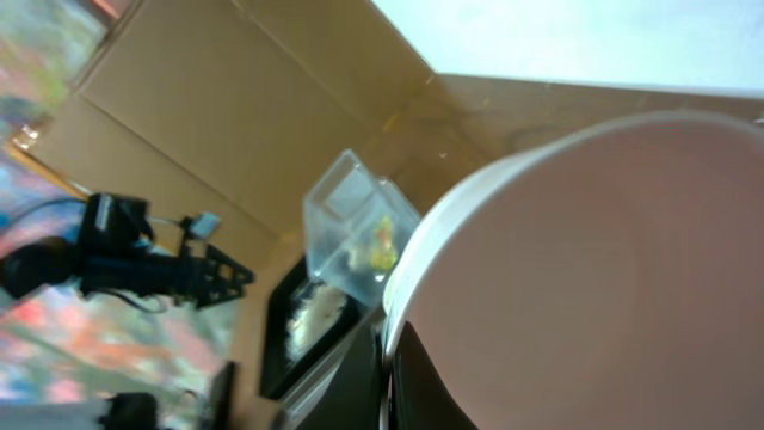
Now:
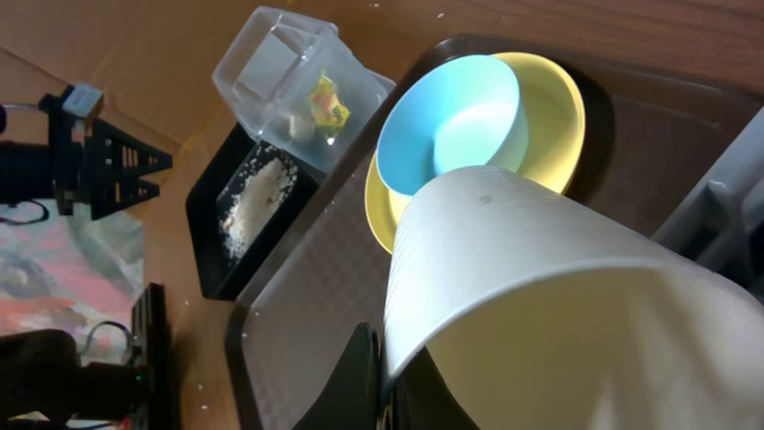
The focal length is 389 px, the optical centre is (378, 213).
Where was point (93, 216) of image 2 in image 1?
[198, 306]
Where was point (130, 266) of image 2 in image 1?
[224, 332]
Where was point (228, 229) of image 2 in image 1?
[294, 331]
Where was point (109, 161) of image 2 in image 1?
[210, 278]
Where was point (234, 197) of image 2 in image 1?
[305, 302]
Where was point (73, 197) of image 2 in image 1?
[183, 298]
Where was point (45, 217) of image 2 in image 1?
[164, 310]
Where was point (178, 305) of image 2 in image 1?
[242, 389]
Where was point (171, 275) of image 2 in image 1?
[245, 357]
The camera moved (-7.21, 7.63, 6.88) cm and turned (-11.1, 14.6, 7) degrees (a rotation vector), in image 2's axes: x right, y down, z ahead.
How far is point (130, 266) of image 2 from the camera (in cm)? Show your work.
Match in image 1: (224, 332)
Lens distortion: small
Corrected for the turn = (224, 332) rotated by (11.1, -14.6, -7) degrees = (118, 290)
Parallax in y = 290 - 266 = 24 px
Pixels from centre = 290 - 213 = 77 px
Depth = (focal length × move down - pixels from centre × move ahead) / parallax = (389 × 7.63 - 77 × 6.88) / 24 = (2968.07 - 529.76) / 24 = 2438.31 / 24 = 101.6 cm
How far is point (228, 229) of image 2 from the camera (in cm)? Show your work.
Match in image 1: (294, 331)
Lens distortion: small
Corrected for the turn = (294, 331) rotated by (11.1, -14.6, -7) degrees = (200, 275)
Parallax in y = 275 - 229 = 46 px
Pixels from centre = 275 - 213 = 62 px
Depth = (focal length × move down - pixels from centre × move ahead) / parallax = (389 × 7.63 - 62 × 6.88) / 46 = (2968.07 - 426.56) / 46 = 2541.51 / 46 = 55.3 cm
